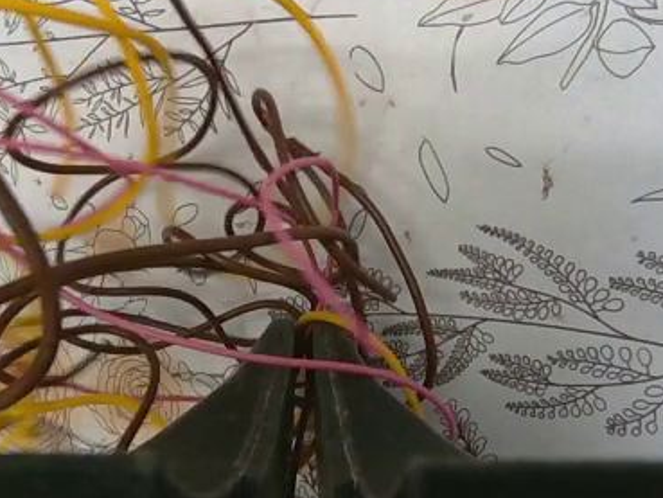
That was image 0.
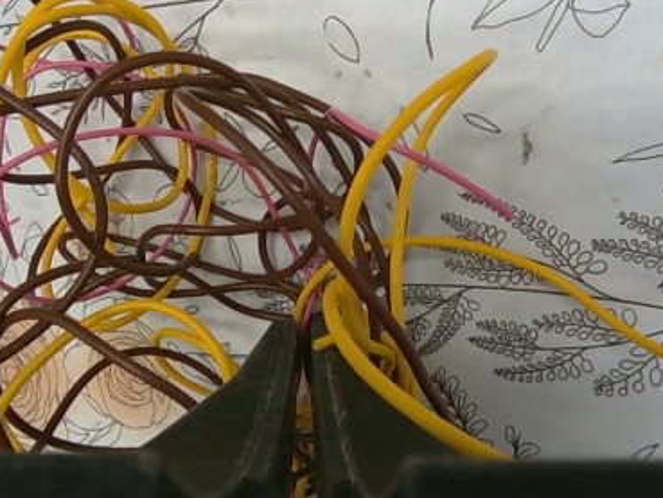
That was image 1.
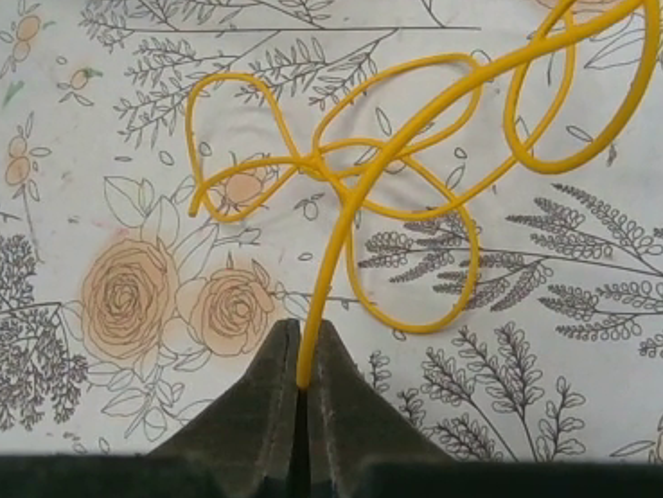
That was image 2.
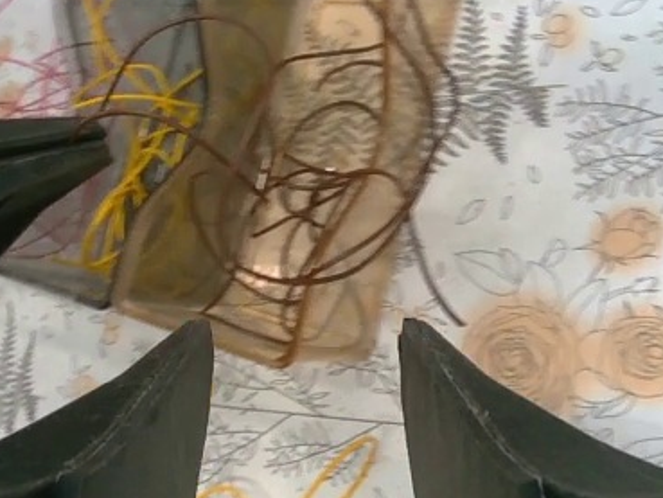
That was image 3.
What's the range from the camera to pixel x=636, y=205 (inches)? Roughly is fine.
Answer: Somewhere near 9 inches.
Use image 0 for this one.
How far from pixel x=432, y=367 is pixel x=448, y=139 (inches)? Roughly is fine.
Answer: It's about 2 inches.
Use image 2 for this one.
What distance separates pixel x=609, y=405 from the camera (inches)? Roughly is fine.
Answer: It's about 6 inches away.
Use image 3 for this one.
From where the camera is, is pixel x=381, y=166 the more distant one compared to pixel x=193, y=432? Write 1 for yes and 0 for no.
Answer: 1
